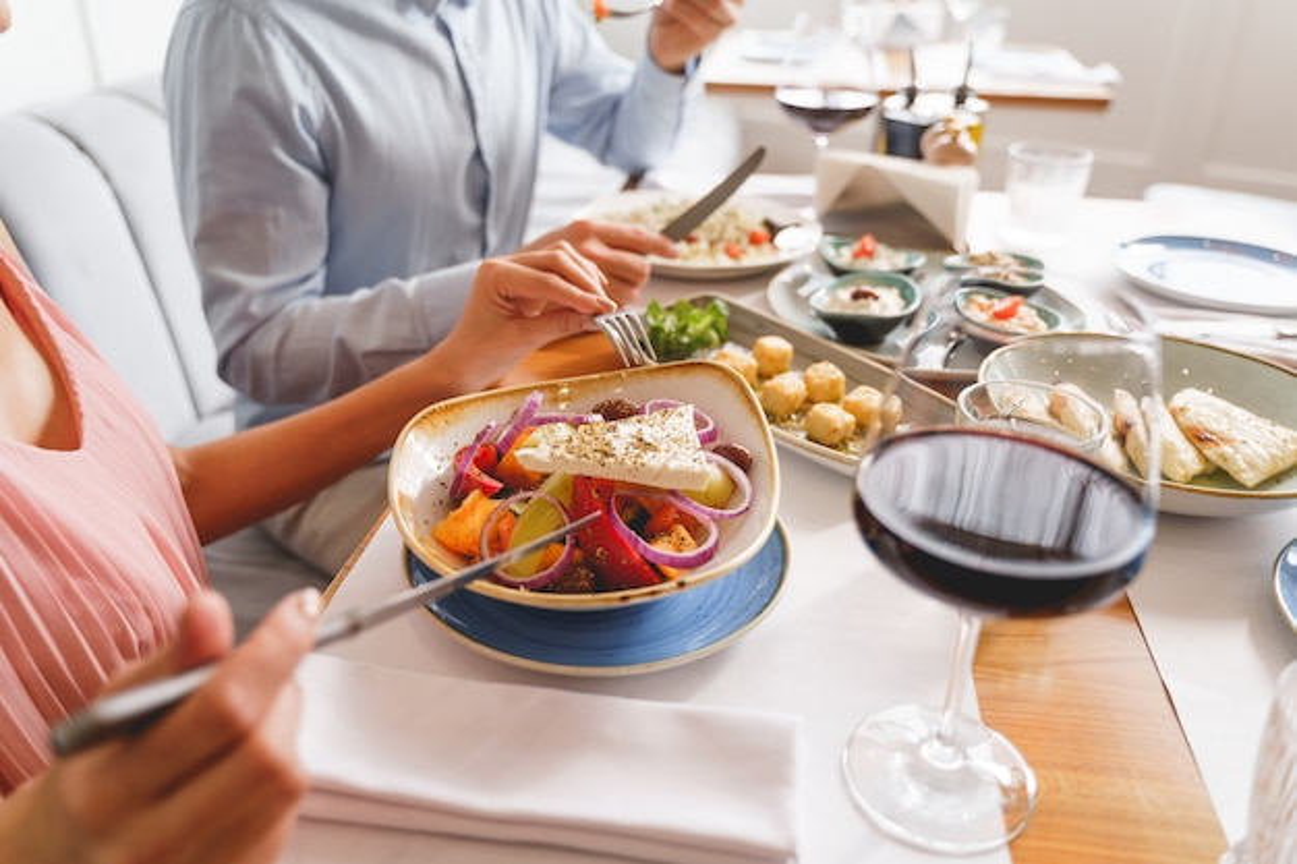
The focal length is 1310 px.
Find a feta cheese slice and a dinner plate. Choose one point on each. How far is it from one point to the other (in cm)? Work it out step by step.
Feta cheese slice: at (622, 450), depth ≈ 64.2 cm
Dinner plate: at (618, 624), depth ≈ 62.8 cm
Offset in the image plane ≈ 8.3 cm
Depth offset = 64.2 - 62.8 = 1.4 cm
Total distance = sqrt(offset in the image plane^2 + depth offset^2) = sqrt(8.3^2 + 1.4^2) = 8.4 cm
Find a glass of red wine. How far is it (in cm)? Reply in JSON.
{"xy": [1001, 562], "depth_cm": 51.6}
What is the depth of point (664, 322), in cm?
91.1
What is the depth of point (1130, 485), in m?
0.523
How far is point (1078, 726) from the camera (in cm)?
58.9
